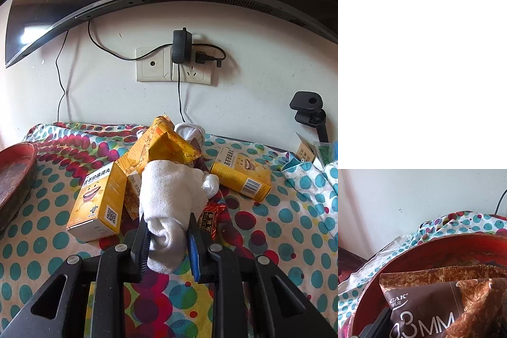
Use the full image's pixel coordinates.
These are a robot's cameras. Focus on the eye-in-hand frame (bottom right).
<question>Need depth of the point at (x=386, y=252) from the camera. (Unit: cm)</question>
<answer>66.8</answer>
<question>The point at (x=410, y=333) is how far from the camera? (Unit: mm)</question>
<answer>84</answer>
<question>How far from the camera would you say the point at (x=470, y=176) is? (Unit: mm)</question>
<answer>404</answer>
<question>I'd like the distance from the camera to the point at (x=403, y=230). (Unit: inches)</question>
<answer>30.0</answer>
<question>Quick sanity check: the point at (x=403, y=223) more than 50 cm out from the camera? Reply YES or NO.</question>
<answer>YES.</answer>
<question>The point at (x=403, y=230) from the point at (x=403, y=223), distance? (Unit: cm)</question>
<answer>4.3</answer>
